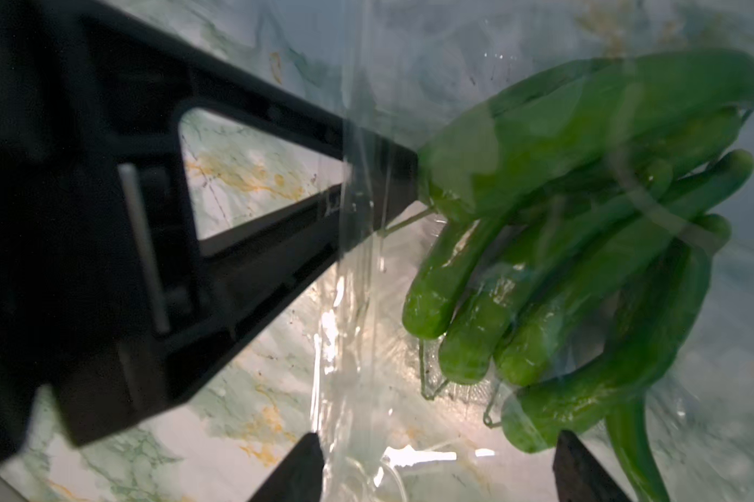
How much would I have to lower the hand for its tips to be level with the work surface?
62 mm
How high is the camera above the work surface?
145 mm
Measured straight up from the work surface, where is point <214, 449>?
0 mm
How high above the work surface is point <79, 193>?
105 mm
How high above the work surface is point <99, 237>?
103 mm
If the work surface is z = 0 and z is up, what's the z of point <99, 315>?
103 mm
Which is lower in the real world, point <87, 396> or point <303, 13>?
point <303, 13>
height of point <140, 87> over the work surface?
97 mm
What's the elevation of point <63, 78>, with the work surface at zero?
106 mm
